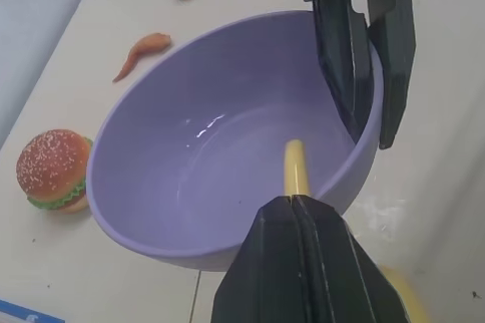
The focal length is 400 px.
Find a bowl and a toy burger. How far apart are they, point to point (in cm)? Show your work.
Bowl: pixel (194, 173), depth ≈ 19.9 cm
Toy burger: pixel (53, 169), depth ≈ 36.0 cm
Offset across the image ≈ 16.0 cm
Depth offset = 36.0 - 19.9 = 16.1 cm
Straight-line distance = sqrt(offset across the image^2 + depth offset^2) = sqrt(16.0^2 + 16.1^2) = 22.7 cm
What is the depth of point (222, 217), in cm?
17.7
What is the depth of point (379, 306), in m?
0.061
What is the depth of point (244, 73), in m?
0.200
